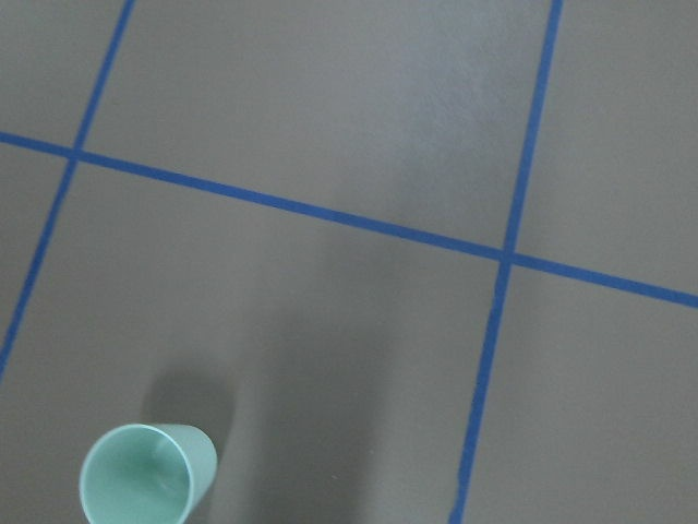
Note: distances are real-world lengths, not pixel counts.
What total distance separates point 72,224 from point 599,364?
0.472 m

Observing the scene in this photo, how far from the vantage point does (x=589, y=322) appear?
1.352 feet

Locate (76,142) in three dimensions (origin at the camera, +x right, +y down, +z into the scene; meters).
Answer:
(-0.258, -0.111, 0.476)

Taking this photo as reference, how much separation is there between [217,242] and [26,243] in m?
0.179

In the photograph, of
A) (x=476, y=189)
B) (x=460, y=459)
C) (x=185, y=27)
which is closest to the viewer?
(x=460, y=459)

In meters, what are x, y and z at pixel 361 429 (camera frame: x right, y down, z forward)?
(0.010, 0.137, 0.408)

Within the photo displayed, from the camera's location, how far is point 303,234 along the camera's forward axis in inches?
17.43

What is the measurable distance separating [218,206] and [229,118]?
86mm

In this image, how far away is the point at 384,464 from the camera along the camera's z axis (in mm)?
402

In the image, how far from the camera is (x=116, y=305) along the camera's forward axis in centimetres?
44.2

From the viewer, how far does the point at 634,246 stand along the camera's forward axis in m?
0.420

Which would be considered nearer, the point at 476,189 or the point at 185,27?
the point at 476,189

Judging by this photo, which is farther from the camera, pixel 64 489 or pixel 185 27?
pixel 185 27

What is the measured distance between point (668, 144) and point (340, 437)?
37.4cm

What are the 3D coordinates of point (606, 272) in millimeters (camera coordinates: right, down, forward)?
(214, 10, 418)

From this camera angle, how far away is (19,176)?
18.59 inches

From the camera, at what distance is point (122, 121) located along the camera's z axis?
0.476m

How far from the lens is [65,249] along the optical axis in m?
0.455

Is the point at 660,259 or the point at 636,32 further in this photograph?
the point at 636,32

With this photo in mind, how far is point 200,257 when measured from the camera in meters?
0.445

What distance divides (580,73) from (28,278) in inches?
20.87

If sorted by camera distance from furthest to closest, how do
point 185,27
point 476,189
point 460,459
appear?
point 185,27, point 476,189, point 460,459

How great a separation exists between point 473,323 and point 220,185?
0.254m
